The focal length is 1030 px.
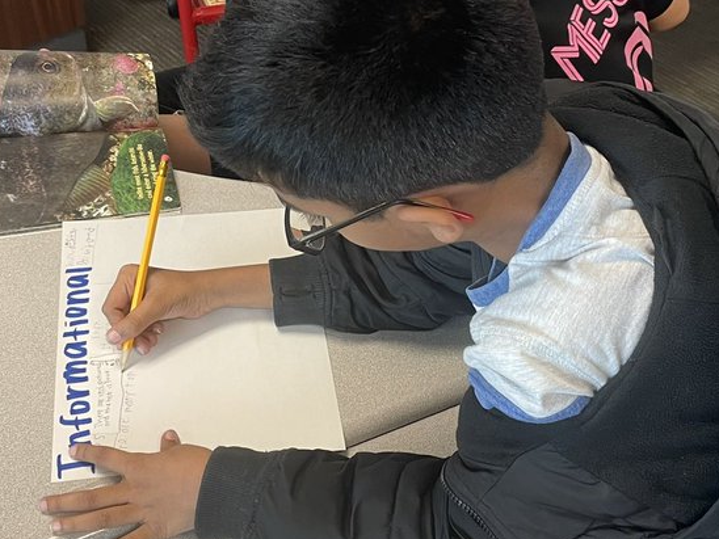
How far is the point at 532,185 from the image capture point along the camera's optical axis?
0.76 meters

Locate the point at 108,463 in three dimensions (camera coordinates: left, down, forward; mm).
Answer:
(197, 152, 828)

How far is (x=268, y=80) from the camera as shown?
707 mm

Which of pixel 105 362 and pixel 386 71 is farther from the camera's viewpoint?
pixel 105 362

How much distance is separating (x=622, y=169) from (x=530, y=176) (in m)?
0.07

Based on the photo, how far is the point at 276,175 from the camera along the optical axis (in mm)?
756

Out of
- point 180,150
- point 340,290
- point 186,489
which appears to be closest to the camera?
point 186,489

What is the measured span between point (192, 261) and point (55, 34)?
1431 millimetres

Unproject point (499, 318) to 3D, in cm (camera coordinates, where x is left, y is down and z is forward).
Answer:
(-10, 3, 74)

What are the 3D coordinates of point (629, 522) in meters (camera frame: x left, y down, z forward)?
(-0.18, 0.17, 0.70)

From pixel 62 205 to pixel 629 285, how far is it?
630 mm

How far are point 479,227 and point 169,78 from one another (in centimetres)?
77

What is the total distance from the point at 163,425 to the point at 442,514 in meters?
0.27

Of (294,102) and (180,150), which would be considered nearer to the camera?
(294,102)

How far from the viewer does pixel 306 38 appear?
70cm

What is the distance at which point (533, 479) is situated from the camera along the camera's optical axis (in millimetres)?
701

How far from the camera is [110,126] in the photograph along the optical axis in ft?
3.87

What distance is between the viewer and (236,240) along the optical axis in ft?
3.54

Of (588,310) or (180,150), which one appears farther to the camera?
(180,150)

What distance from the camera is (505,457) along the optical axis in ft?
2.37

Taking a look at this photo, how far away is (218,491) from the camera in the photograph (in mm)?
799

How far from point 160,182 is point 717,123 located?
1.88 feet

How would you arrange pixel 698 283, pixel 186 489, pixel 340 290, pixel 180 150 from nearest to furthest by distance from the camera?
1. pixel 698 283
2. pixel 186 489
3. pixel 340 290
4. pixel 180 150
